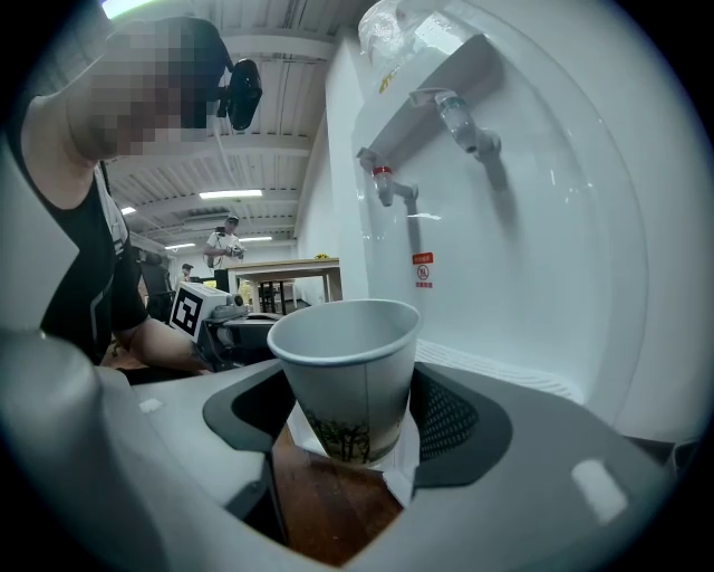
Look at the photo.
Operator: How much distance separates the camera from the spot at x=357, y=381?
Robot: 65 millimeters
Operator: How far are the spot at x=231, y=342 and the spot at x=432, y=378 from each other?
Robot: 219 millimeters
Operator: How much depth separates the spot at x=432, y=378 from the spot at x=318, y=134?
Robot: 1658 millimeters
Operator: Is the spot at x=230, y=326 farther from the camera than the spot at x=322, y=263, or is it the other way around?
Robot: the spot at x=322, y=263
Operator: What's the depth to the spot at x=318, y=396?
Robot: 69 millimeters
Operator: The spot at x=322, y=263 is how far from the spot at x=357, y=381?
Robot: 1285 millimeters
